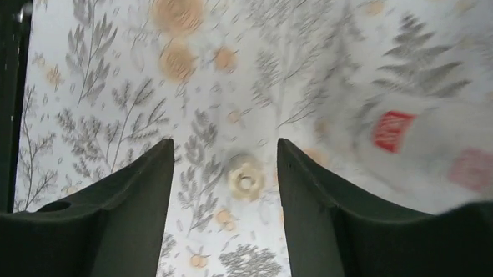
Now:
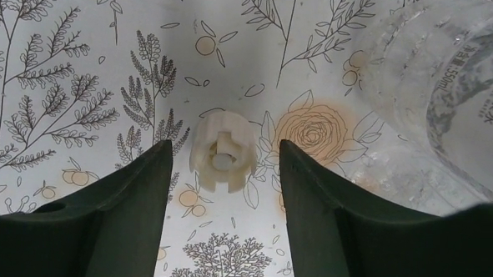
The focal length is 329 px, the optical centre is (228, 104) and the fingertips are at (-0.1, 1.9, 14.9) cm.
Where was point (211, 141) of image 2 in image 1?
[237, 174]
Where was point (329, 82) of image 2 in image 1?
[306, 136]
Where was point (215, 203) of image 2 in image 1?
[241, 220]
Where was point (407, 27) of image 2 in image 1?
[346, 102]
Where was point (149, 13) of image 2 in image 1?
[203, 100]
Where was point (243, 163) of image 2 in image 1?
[257, 188]
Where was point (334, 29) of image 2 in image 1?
[305, 105]
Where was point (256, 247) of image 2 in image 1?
[270, 256]
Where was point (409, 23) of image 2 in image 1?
[349, 99]
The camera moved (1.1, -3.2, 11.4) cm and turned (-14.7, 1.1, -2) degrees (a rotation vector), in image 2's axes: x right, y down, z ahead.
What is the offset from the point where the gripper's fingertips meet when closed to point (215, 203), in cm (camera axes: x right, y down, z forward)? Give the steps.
Same point in image 1: (241, 220)
Lens distortion: small
Without the rotation = (241, 220) rotated by (14.7, -1.1, 2) degrees = (232, 131)
Parallax in y = 131 - 203 = -72 px
Pixels from centre = 131 - 104 = 27 px
Depth = (focal length * move down - pixels from centre * move ahead) / parallax = (329 * (-3.2) - 27 * 11.4) / (-72) = (-1052.8 - 307.8) / (-72) = -1360.6 / (-72) = 18.9 cm
Right of the camera = (x - centre x) * depth / focal length = (215 - 228) * 18.9 / 329 = -0.7 cm
Down from the camera = (y - centre y) * depth / focal length = (203 - 104) * 18.9 / 329 = 5.7 cm
From the fingertips = (right, down, depth) - fingertips = (-0.7, 5.7, 18.9) - (-0.1, 1.9, 14.9) = (-0.6, 3.8, 4.0) cm
Between the fingers? no
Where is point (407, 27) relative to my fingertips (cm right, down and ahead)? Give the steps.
Same point in image 1: (346, 102)
Lens distortion: small
Without the rotation = (346, 102) rotated by (14.7, -1.1, 2) degrees = (344, 20)
Parallax in x = 344 - 407 = -63 px
Pixels from centre = 344 - 228 = 116 px
Depth = (focal length * move right - pixels from centre * move ahead) / parallax = (329 * 1.1 - 116 * 11.4) / (-63) = (361.9 - 1322.4) / (-63) = -960.5 / (-63) = 15.2 cm
Right of the camera = (x - centre x) * depth / focal length = (407 - 228) * 15.2 / 329 = 8.3 cm
Down from the camera = (y - centre y) * depth / focal length = (27 - 104) * 15.2 / 329 = -3.6 cm
From the fingertips = (right, down, depth) - fingertips = (8.3, -3.6, 15.2) - (-0.1, 1.9, 14.9) = (8.4, -5.5, 0.3) cm
Between the fingers? no
